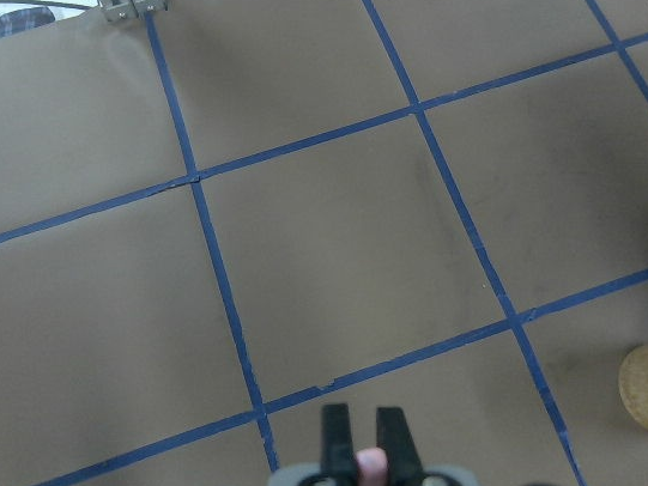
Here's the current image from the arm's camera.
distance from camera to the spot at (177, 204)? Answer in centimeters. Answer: 55.6 centimeters
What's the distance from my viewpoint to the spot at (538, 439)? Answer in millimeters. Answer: 482 millimeters
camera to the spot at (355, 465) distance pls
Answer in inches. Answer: 5.0 inches
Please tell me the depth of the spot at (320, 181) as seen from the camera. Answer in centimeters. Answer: 56.1 centimeters
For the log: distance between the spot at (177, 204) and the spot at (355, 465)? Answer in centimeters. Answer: 46.5 centimeters
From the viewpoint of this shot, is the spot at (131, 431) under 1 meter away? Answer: Yes
